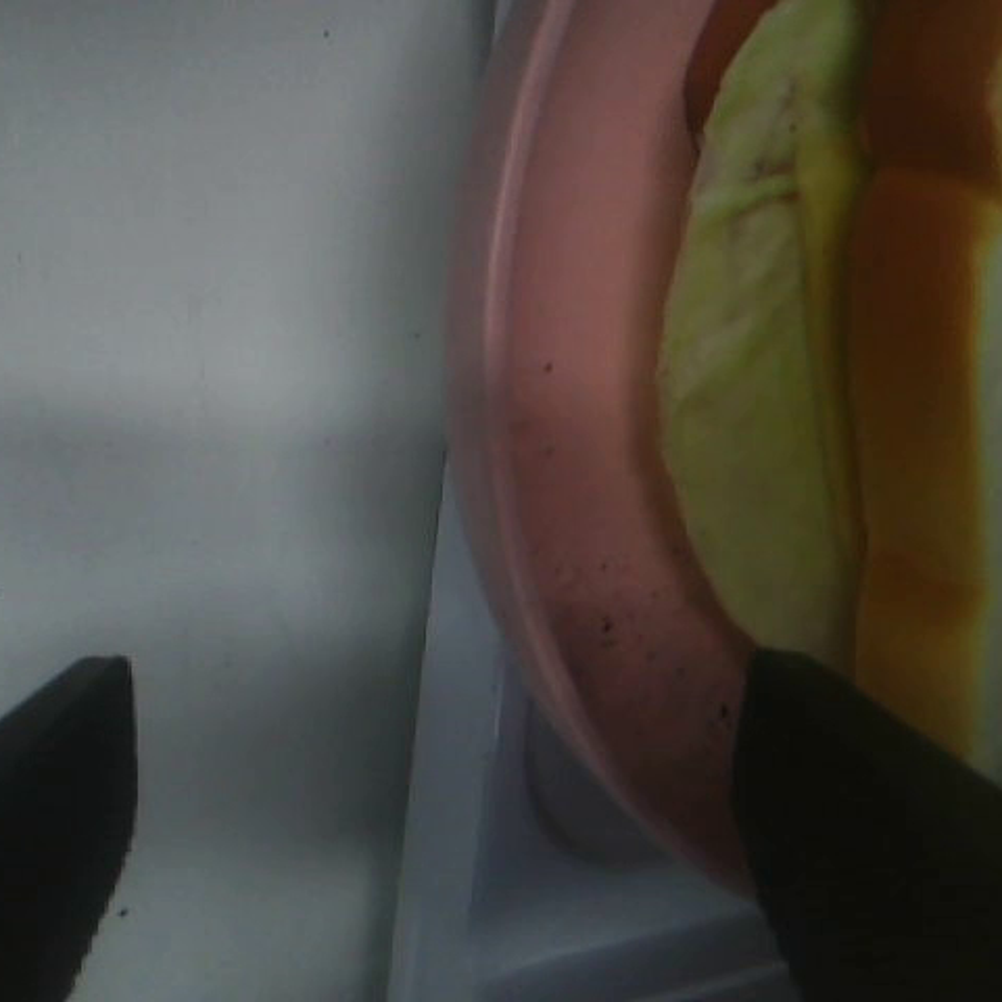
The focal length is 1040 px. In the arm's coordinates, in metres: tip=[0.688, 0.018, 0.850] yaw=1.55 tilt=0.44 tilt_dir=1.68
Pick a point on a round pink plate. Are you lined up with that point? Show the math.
Round pink plate: at (593, 527)
Where the gripper would land: (206, 470)
Gap right in the image ≈ 0.047 m
Gap up in the image ≈ 0.004 m
Image right, in the arm's axes = (cos(yaw), sin(yaw)) = (cos(1.55), sin(1.55)) = (0.021, 1.000)
Image up, in the arm's axes = (-sin(yaw), cos(yaw)) = (-1.000, 0.021)
Move = gap right * image right + gap up * image up = 0.047 * (0.021, 1.000) + 0.004 * (-1.000, 0.021) = (-0.003, 0.047) m
Target = tip + move = (0.688, 0.018) + (-0.003, 0.047) = (0.685, 0.065) m
Length of the move = sqrt((-0.003)^2 + 0.047^2) = 0.047 m
Lined up (within 0.02 m)? 0.047 >= 0.02, so no
